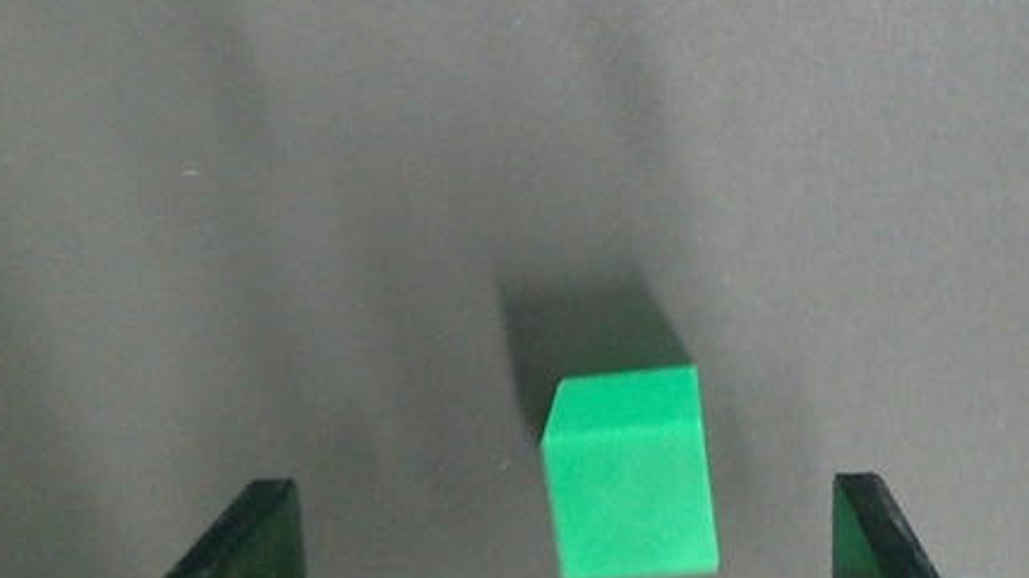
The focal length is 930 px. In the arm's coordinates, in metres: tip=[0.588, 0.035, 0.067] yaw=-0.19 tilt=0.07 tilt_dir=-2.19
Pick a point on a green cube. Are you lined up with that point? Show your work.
Green cube: pixel (624, 442)
Spot straight below the gripper: (585, 449)
Error right in the picture ~ 0.009 m
Error up in the picture ~ 0.002 m
Picture right, in the arm's axes = (cos(yaw), sin(yaw)) = (cos(-0.19), sin(-0.19)) = (0.982, -0.189)
Picture up, in the arm's axes = (-sin(yaw), cos(yaw)) = (0.189, 0.982)
Move = error right * picture right + error up * picture up = 0.009 * (0.982, -0.189) + 0.002 * (0.189, 0.982) = (0.009, 0.000) m
Goal = tip + move = (0.588, 0.035) + (0.009, 0.000) = (0.597, 0.035) m
Distance to move = sqrt(0.009**2 + 0.000**2) = 0.009 m
Lined up (within 0.02 m)? 0.009 < 0.02, so yes
